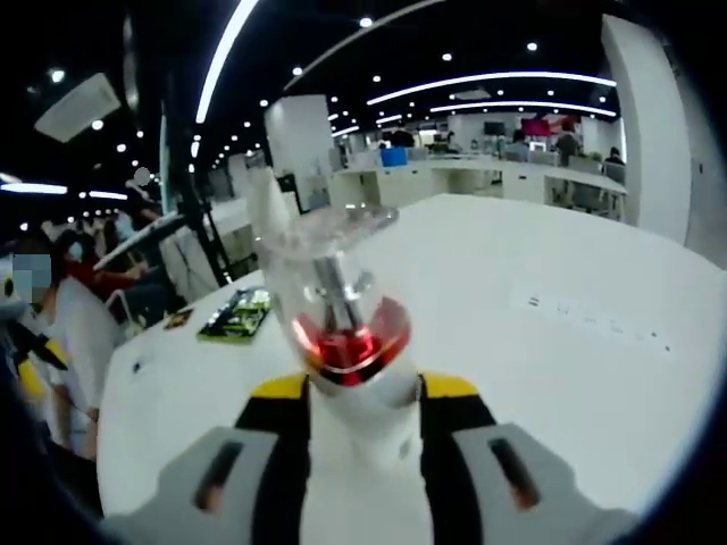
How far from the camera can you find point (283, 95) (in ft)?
11.846

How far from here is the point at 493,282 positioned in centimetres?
30.5

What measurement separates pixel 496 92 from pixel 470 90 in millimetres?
679

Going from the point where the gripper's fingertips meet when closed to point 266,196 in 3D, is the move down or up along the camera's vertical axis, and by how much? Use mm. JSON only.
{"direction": "up", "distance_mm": 88}

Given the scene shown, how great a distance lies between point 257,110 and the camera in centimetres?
386.2

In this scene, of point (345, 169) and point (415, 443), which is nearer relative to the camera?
point (415, 443)

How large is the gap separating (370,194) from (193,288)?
303.0 cm

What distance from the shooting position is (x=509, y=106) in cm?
398.4

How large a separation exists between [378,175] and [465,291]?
2.780 metres

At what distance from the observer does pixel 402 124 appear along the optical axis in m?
5.329

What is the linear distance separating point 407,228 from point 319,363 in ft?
1.702

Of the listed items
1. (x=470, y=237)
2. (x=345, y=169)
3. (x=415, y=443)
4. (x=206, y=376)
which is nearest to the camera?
(x=415, y=443)

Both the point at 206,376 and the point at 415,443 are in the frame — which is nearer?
the point at 415,443

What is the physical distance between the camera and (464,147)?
16.716 ft

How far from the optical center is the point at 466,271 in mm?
343

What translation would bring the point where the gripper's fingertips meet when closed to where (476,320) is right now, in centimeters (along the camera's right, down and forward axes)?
(11.6, 0.3, 11.9)

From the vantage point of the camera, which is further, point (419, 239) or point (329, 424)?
point (419, 239)

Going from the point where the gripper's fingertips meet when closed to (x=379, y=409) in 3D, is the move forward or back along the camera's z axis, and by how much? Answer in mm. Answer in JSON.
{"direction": "back", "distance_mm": 43}

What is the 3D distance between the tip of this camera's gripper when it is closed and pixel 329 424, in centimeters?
9.2

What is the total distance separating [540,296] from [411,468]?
0.259 meters

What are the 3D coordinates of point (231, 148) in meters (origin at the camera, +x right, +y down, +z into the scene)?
(-2.998, -2.728, 4.210)

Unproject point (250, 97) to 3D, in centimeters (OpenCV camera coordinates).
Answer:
(-214.3, -323.5, 319.1)

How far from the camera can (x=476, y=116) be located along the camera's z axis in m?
4.555

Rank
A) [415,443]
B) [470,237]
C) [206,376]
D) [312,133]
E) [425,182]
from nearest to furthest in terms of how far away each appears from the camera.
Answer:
1. [415,443]
2. [206,376]
3. [470,237]
4. [425,182]
5. [312,133]

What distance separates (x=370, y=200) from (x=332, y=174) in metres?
0.781

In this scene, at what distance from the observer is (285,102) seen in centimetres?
352.9

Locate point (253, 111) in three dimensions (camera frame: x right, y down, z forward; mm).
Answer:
(-2361, -3360, 3829)
